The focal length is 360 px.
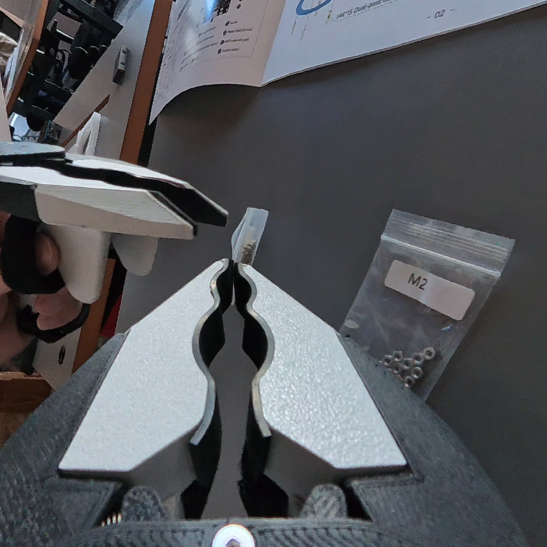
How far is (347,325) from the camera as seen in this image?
5.74 inches

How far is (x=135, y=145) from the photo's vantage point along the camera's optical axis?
2.068 ft

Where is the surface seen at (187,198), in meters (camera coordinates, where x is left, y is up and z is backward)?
(0.042, 0.035, -0.168)

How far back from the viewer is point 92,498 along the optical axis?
0.055 metres

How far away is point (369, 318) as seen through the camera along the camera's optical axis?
5.50 inches

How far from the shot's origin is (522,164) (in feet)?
0.387

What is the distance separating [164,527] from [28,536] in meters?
0.022

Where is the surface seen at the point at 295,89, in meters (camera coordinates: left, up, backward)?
(-0.009, 0.097, -0.202)

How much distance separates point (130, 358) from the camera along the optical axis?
0.084 metres

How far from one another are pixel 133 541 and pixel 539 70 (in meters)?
0.158

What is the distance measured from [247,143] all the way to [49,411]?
19.0 centimetres

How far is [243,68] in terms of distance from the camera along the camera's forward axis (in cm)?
23.2

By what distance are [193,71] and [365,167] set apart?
17.1cm

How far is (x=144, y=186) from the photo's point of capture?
17.4 centimetres

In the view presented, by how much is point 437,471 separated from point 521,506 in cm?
5.4

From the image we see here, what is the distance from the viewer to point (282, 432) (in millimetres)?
69

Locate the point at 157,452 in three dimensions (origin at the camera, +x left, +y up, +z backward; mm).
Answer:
(22, -33, -62)
